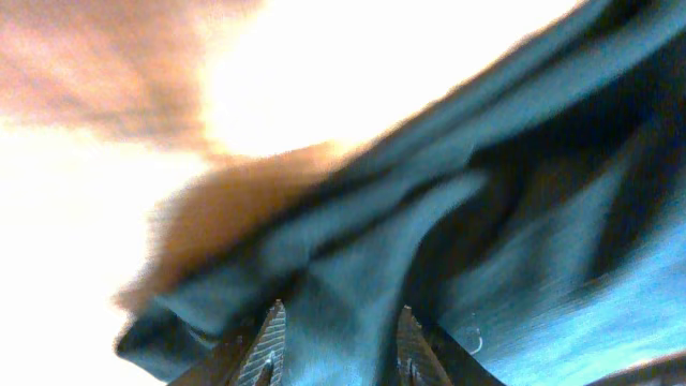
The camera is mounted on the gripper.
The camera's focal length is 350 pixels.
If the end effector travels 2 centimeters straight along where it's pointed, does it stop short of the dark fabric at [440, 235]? Yes
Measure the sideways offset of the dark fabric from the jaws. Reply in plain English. Probably 4.0 centimeters to the right.
